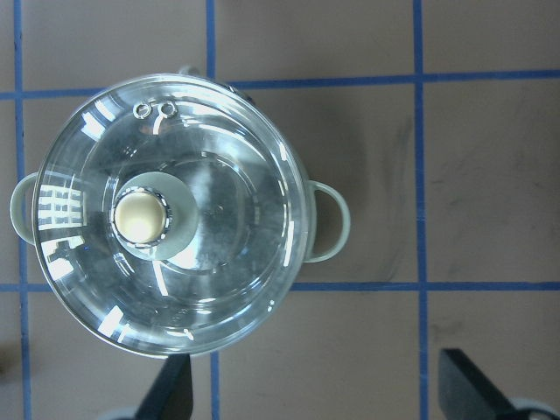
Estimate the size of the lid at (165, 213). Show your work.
Real span ≈ 24.2 cm
Edge pixels: (63, 128), (275, 305)
Span in pixels = √((275 − 63)² + (305 − 128)²) = 276 px
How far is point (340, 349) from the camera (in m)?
0.47
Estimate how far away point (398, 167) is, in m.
0.47
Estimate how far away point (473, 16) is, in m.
0.46
